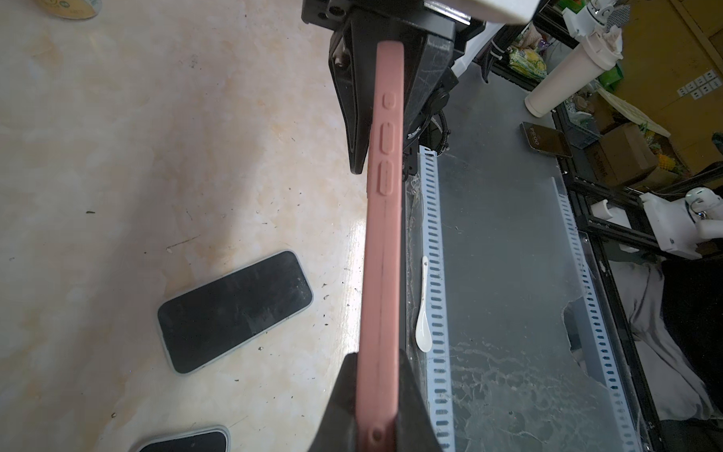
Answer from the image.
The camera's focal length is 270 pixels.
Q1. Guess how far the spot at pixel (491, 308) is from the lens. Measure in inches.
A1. 17.1in

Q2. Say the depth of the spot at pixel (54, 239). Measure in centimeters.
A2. 27.8cm

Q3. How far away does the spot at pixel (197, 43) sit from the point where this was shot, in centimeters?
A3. 41.5cm

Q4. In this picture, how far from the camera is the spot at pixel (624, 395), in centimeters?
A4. 47.3cm

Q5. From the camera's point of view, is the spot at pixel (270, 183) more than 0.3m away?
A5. yes

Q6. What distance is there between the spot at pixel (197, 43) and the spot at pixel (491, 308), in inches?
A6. 24.0in

